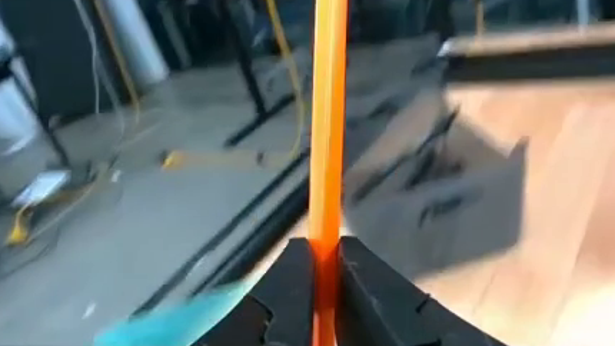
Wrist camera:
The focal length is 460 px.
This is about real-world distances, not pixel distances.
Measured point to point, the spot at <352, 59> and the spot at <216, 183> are 1.80 meters apart.
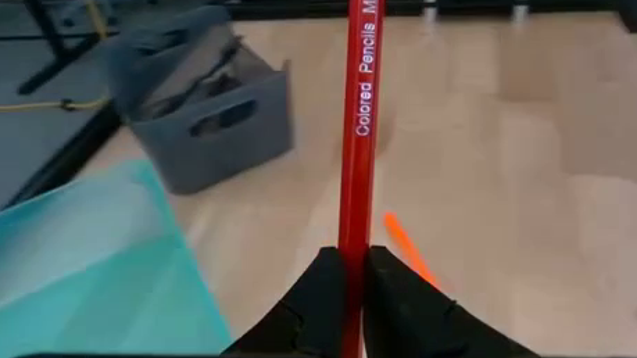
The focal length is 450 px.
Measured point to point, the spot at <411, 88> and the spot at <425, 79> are 0.02 meters apart.
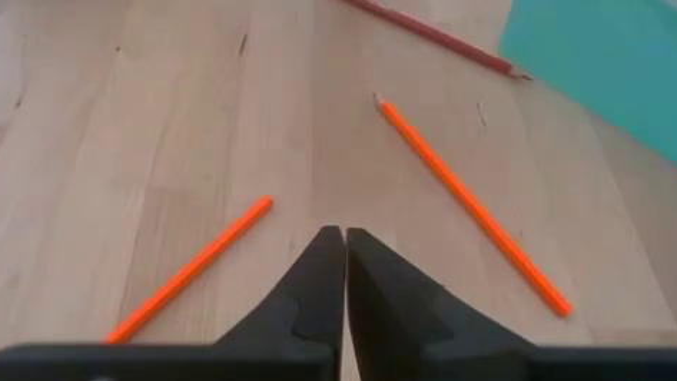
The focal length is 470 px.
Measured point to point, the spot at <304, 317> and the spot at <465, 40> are 0.34 meters apart.
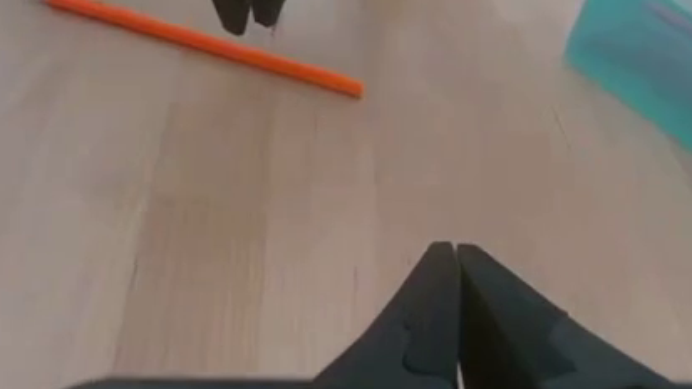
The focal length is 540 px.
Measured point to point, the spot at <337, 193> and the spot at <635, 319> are 0.15 meters apart.
